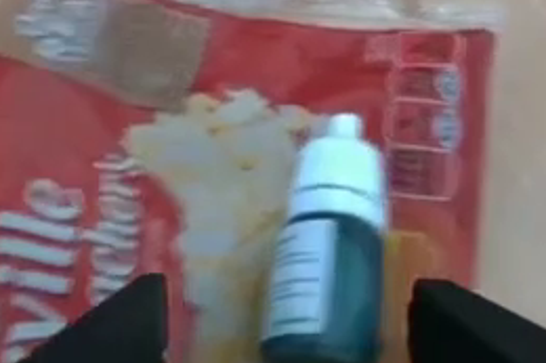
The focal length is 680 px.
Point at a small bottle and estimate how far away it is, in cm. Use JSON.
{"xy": [326, 284], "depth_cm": 10.1}
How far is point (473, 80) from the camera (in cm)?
13.3
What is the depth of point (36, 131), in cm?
12.8
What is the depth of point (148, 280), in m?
0.10
